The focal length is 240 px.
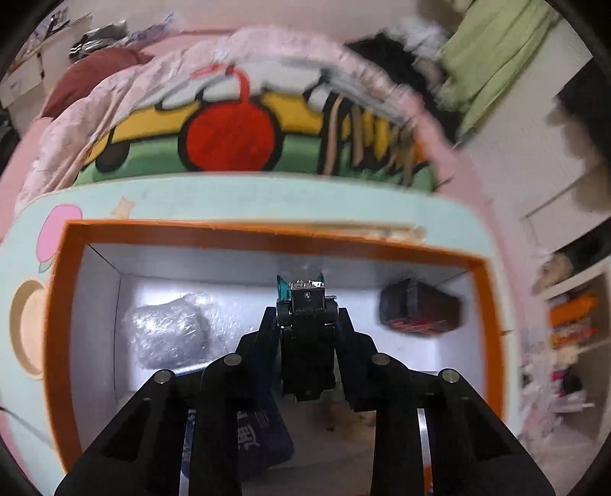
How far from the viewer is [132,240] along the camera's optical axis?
0.081 metres

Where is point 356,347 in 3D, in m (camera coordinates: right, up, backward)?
(0.021, -0.036, -0.085)

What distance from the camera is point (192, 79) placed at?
0.489 feet

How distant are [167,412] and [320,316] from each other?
7.5cm

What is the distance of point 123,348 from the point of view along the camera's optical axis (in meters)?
0.098

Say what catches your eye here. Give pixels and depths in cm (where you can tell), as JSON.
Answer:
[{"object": "cartoon blanket", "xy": [229, 137], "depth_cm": 15.3}, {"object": "pale green table", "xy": [237, 198]}, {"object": "orange box", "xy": [267, 234], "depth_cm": 8.6}, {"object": "dark blue packet", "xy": [264, 431], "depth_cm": 8.6}]

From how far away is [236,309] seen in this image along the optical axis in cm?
13.0

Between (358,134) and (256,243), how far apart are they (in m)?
0.156

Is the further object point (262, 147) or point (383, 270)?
point (262, 147)

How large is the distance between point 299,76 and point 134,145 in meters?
0.155

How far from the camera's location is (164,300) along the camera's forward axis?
119mm

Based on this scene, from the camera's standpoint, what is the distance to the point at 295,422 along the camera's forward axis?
0.372 feet

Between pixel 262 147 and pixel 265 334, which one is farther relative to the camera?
pixel 262 147

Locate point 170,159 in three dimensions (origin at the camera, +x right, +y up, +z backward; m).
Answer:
(-0.099, 0.071, -0.144)

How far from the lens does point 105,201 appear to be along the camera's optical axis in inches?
4.89

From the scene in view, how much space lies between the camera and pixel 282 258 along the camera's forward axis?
104 mm

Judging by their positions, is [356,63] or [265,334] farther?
[356,63]

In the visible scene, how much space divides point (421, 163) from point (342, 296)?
183 mm
